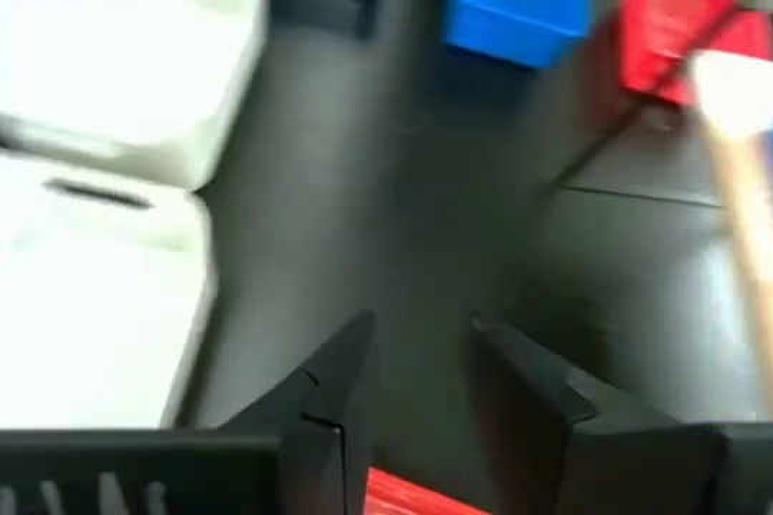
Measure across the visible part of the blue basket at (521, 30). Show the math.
Actual size ≈ 12.0 cm
Opposite edges: (447, 34), (586, 34)
Size in pixels = 586 − 447 = 139 px
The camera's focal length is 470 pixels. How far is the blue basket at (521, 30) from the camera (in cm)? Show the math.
Distance from the camera = focal length × actual size / size in pixels = 470 × 12.0 / 139 = 40.6 cm
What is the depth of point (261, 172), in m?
0.352
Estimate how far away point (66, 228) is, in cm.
30.7
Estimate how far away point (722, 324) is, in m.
0.364
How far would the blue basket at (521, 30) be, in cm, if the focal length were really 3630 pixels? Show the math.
Distance from the camera = focal length × actual size / size in pixels = 3630 × 12.0 / 139 = 313.4 cm
